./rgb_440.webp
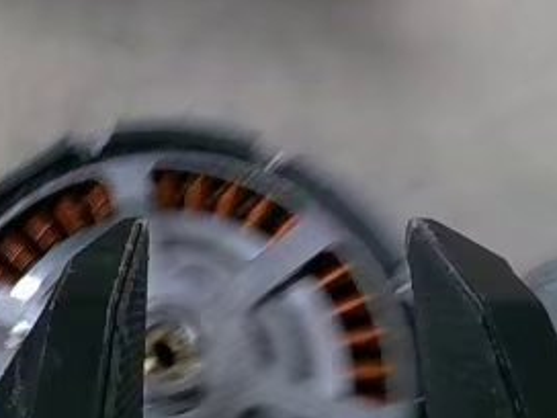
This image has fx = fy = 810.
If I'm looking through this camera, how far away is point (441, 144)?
0.194 meters
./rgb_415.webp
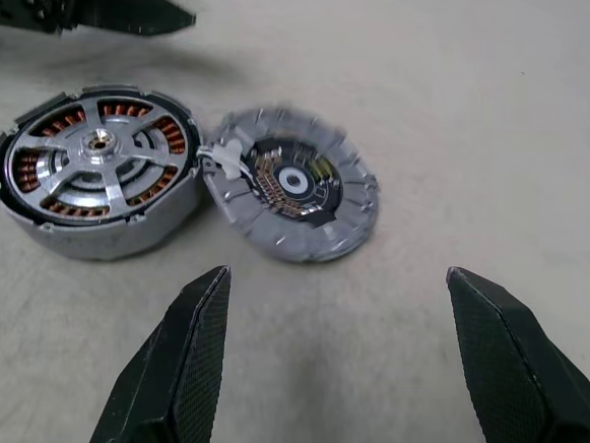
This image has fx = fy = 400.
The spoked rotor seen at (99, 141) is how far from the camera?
0.182 meters
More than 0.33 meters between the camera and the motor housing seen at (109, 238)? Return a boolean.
False
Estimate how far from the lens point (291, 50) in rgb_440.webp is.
0.204 meters
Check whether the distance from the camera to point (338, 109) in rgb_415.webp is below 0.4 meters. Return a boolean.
True
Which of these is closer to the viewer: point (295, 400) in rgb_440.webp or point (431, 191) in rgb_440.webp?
Point (295, 400) in rgb_440.webp
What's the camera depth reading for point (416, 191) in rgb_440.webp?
0.186 meters
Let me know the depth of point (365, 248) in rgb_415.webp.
0.190 meters
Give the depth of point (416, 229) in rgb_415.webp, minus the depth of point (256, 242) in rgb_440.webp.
0.051 meters
